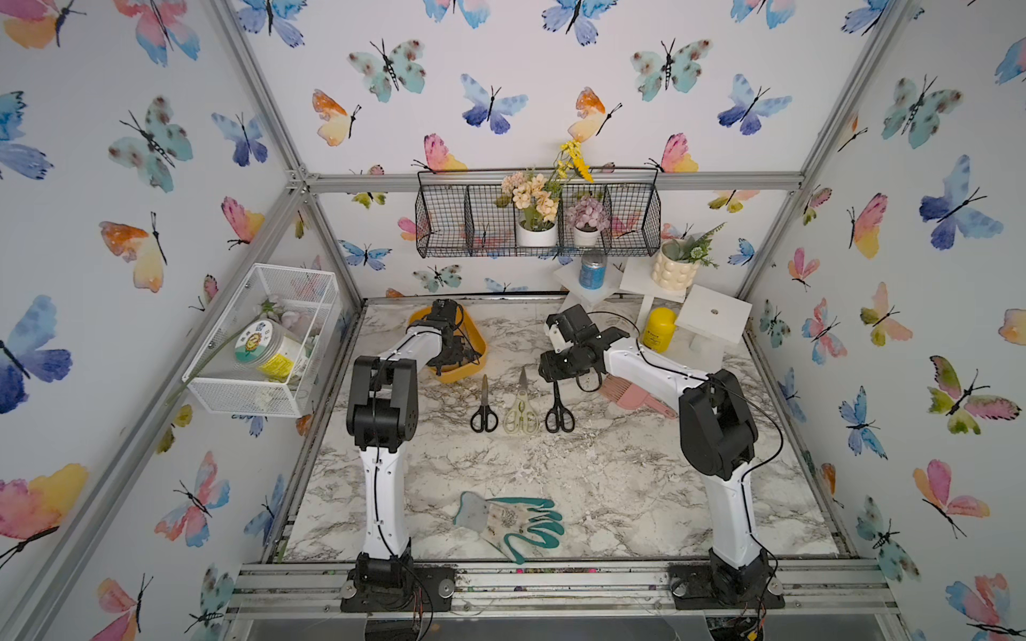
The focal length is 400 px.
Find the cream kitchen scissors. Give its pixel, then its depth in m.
(522, 415), 0.983 m
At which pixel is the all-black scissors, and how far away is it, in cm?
(557, 418), 98.3 cm
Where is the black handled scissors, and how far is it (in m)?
(486, 417), 0.983 m
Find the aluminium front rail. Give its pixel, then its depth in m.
(259, 589), 0.765 m
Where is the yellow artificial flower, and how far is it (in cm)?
(574, 149), 83.3 cm
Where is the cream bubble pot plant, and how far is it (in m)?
(674, 270), 0.891 m
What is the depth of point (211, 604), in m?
0.705
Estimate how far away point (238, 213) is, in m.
0.796
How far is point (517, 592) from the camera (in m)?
0.756
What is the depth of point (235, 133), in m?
0.782
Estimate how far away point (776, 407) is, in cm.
101.2
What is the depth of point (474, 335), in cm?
110.5
